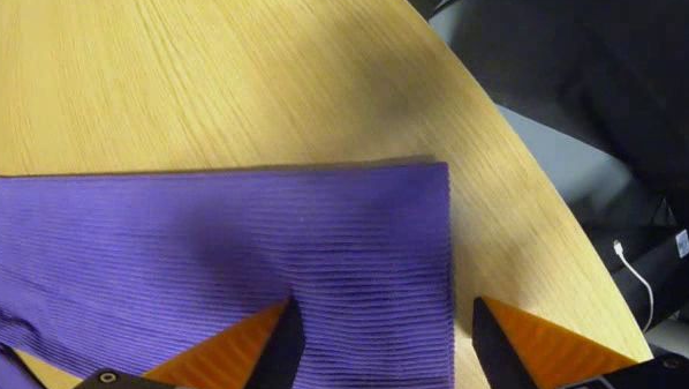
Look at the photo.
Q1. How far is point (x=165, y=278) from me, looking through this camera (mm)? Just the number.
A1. 145

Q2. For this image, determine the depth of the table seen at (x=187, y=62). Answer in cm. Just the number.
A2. 15.3

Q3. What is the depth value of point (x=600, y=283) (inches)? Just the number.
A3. 5.0

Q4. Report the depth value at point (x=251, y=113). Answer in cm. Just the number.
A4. 14.8

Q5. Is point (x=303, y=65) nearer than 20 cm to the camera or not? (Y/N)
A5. Y

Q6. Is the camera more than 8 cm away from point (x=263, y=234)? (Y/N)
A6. Y

